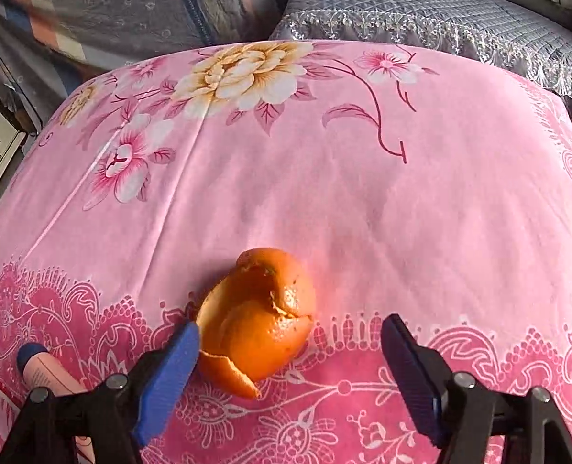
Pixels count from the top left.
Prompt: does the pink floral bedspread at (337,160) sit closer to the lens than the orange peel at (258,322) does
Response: Nope.

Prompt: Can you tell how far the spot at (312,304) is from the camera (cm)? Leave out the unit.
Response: 12.5

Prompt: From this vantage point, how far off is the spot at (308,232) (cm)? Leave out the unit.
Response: 16.3

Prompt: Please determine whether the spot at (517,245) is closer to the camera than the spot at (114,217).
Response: Yep.

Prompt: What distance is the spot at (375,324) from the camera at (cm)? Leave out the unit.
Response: 13.3

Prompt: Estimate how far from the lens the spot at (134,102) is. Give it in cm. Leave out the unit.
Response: 26.4

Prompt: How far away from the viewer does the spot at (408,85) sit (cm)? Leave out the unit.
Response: 20.2

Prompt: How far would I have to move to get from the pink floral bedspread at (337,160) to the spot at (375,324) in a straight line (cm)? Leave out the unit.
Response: 10.2

